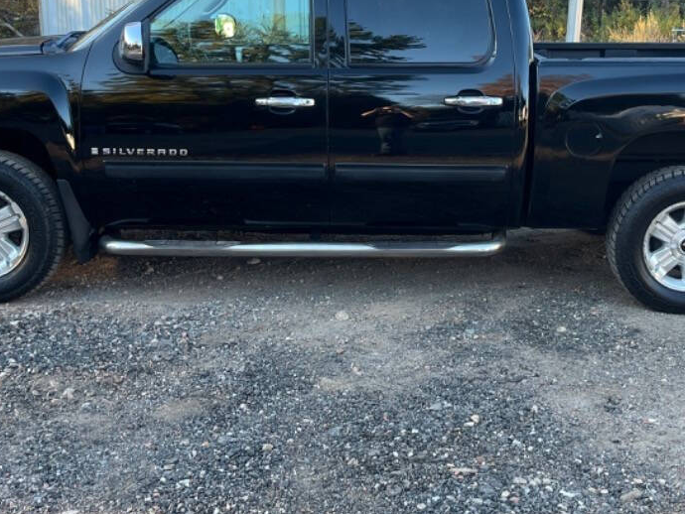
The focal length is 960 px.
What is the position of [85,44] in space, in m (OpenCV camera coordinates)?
(-1.39, -1.16, 5.30)

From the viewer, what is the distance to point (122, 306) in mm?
5476

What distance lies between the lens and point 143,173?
5.31 meters

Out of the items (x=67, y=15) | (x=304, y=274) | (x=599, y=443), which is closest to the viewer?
(x=599, y=443)

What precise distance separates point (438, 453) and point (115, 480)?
1.19 meters

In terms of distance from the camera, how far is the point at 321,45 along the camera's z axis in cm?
518

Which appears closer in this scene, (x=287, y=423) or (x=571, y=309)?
(x=287, y=423)

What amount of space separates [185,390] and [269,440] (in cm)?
65

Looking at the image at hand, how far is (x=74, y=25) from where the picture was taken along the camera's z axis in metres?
20.8

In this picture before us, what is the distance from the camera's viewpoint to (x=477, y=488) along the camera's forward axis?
3.42 m

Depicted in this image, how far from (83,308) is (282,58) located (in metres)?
1.76

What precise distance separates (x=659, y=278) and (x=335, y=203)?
1.87 m

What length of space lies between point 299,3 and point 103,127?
1249 millimetres

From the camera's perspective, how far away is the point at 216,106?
5184mm

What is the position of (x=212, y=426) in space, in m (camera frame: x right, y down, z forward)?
(-0.52, 0.68, 3.97)

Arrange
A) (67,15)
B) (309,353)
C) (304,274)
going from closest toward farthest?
(309,353), (304,274), (67,15)

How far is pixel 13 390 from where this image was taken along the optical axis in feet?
14.3

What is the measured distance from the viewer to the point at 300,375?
4.47 metres

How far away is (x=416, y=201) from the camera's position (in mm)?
5293

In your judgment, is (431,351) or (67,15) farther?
(67,15)

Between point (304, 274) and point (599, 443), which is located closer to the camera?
point (599, 443)

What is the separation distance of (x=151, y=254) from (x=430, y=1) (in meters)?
2.07

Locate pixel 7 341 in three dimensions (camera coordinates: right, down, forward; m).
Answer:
(-1.65, 0.42, 4.93)
